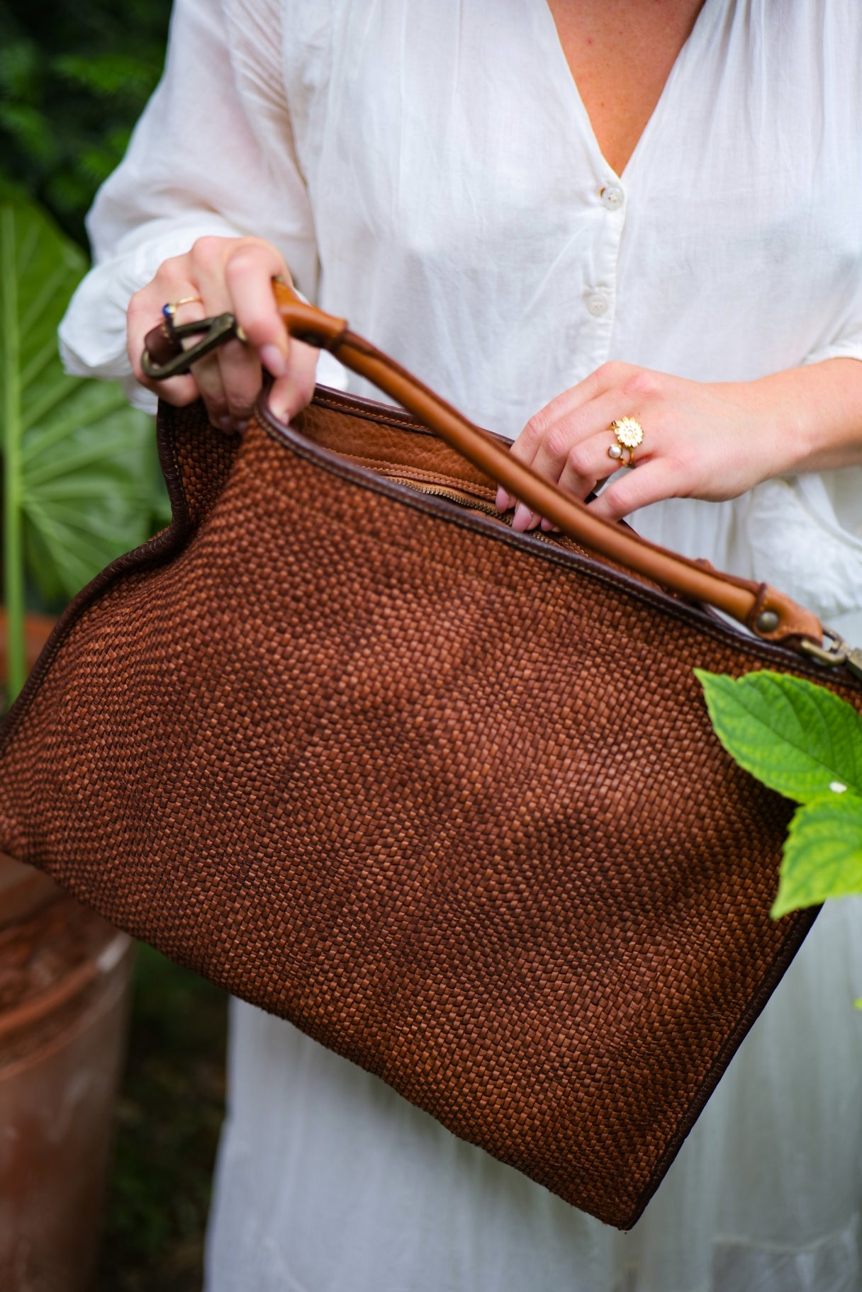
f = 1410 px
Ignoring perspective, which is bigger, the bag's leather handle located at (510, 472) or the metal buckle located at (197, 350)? bag's leather handle
